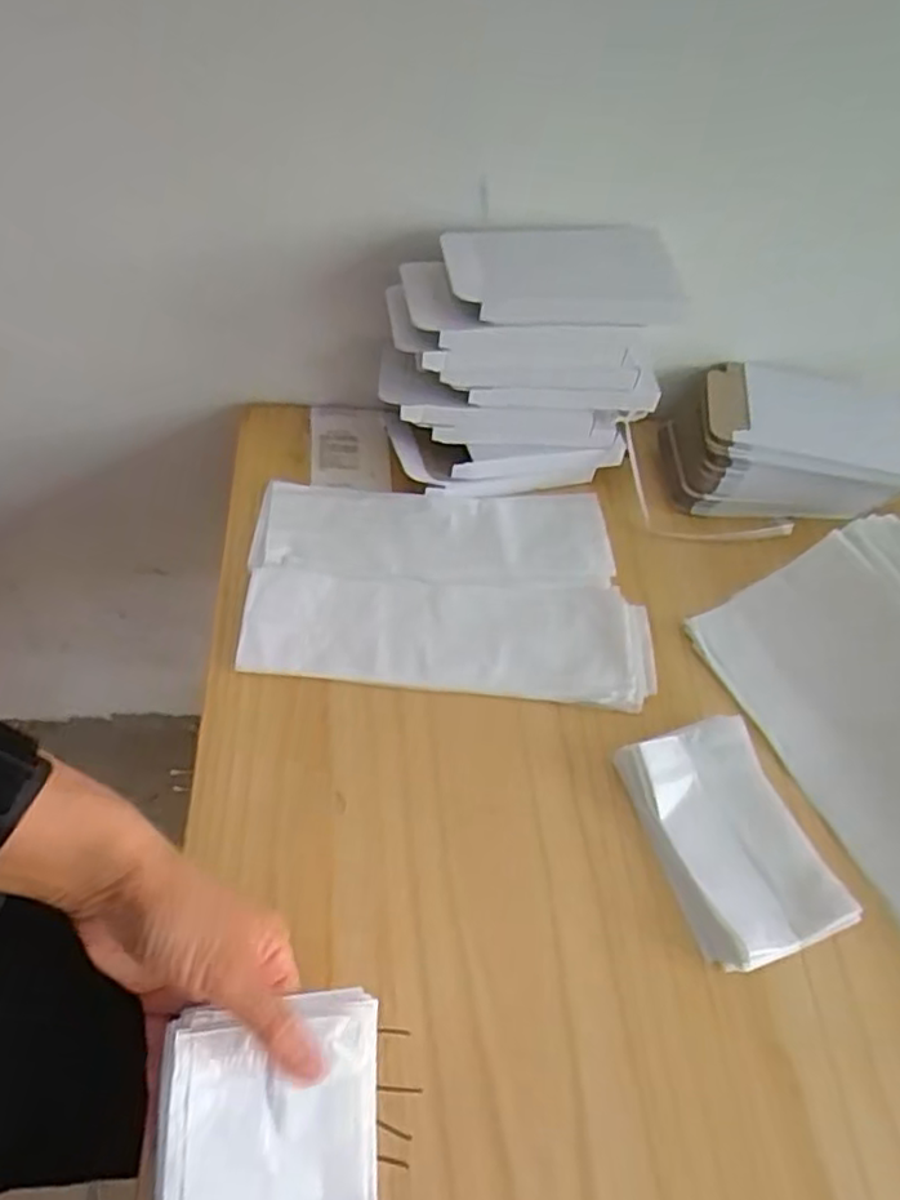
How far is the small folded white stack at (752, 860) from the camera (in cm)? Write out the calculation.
Edges: (683, 727), (793, 955)
True size ≈ 14.3 cm
Size in pixels = √((793 - 683)² + (955 - 727)²) = 253 px
Focal length ≈ 780 px
Depth = focal length · true size / size in pixels = 780 · 14.3 / 253 = 44.1 cm
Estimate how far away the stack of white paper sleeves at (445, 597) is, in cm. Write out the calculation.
Edges: (248, 574), (647, 615)
True size ≈ 27.7 cm
Size in pixels = √((647 - 248)² + (615 - 574)²) = 401 px
Depth = focal length · true size / size in pixels = 780 · 27.7 / 401 = 53.9 cm
